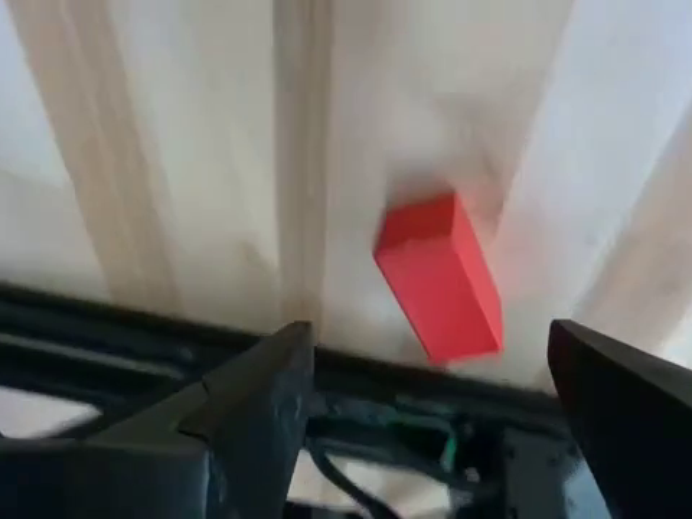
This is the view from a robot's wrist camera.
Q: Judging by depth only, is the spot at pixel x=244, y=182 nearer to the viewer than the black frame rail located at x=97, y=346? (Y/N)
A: Y
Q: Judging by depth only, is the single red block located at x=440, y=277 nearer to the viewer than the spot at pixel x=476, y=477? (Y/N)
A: Y
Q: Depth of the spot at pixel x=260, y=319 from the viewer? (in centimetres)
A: approx. 24.2 cm
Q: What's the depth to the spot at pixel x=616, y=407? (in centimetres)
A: approx. 7.6 cm
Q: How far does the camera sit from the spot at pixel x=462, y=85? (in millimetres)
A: approx. 146 mm
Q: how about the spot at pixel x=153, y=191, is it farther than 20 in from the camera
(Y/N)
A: N
